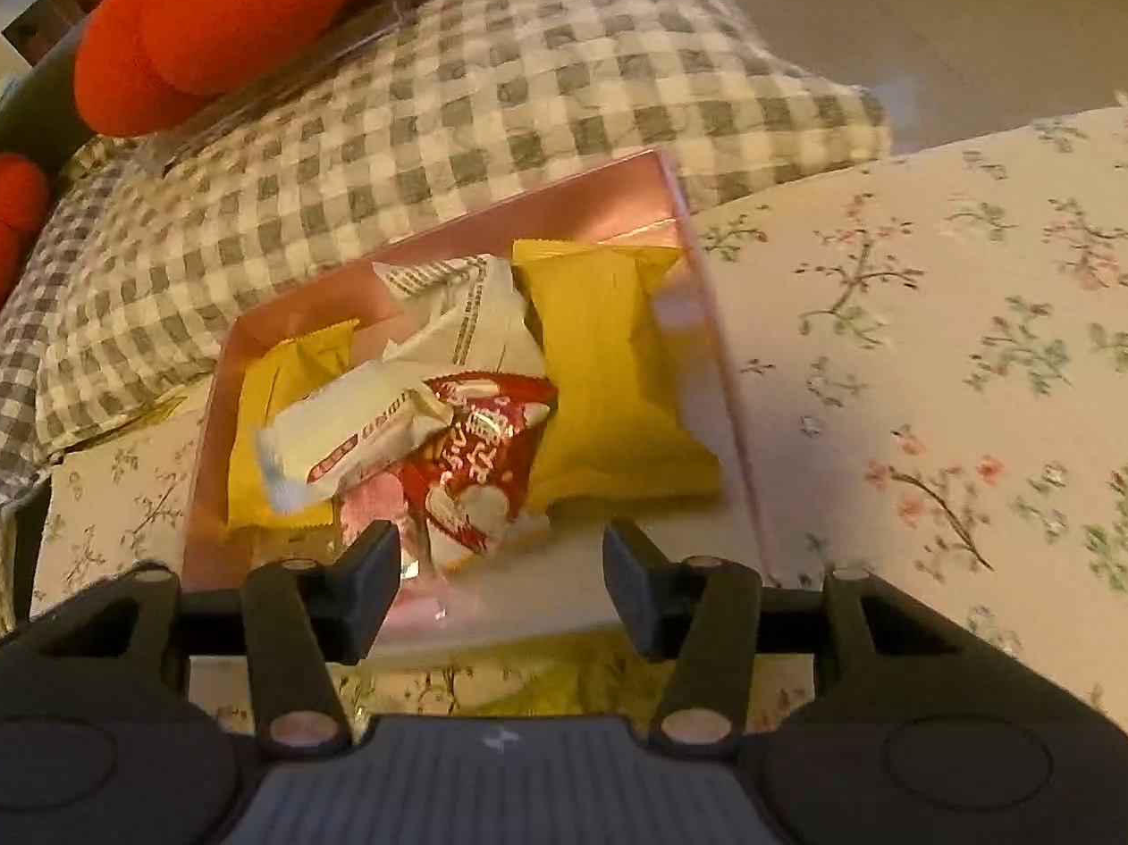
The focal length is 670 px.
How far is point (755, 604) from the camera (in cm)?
8.1
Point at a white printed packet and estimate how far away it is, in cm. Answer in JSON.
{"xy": [467, 307], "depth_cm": 25.6}
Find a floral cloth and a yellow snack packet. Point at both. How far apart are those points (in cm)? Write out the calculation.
Floral cloth: pixel (973, 339), depth ≈ 21.5 cm
Yellow snack packet: pixel (616, 440), depth ≈ 22.4 cm
Gap across the image ≈ 15.3 cm
Depth gap = 22.4 − 21.5 = 0.9 cm
Distance = √(gap across the image² + depth gap²) = √(15.3² + 0.9²) = 15.3 cm
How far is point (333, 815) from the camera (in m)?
0.045
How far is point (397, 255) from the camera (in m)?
0.325
